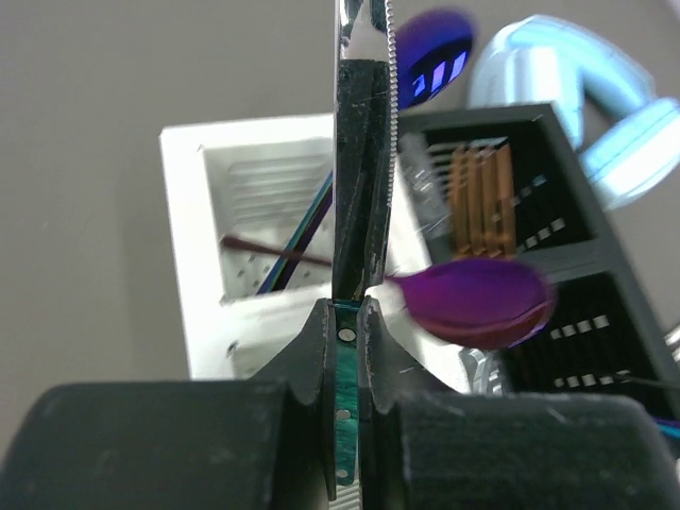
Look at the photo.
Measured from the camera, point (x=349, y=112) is 10 cm away.
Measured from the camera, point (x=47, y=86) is 33 cm away.
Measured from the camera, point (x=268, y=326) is 17 cm away.
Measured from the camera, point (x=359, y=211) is 11 cm away.
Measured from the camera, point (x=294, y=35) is 39 cm away.
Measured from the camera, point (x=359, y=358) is 9 cm away.
